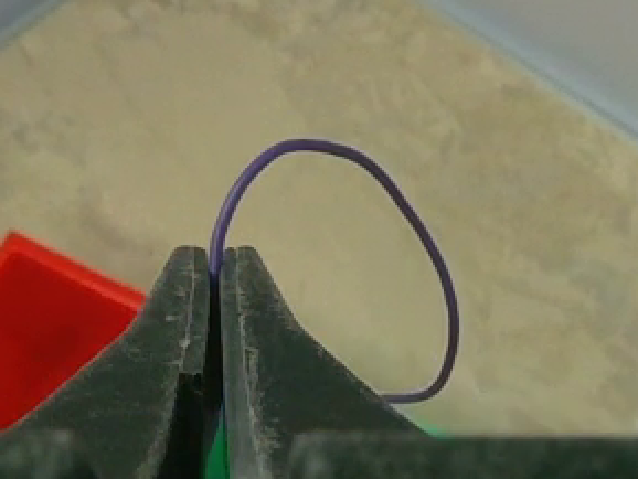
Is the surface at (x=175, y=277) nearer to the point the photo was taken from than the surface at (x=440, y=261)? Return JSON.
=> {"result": true}
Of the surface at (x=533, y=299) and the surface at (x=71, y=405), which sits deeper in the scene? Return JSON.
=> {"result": "surface at (x=533, y=299)"}
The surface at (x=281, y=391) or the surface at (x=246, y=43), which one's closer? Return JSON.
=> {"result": "surface at (x=281, y=391)"}
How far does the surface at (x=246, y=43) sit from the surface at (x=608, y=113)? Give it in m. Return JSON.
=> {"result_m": 0.223}
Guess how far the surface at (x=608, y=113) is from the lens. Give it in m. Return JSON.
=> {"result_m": 0.552}
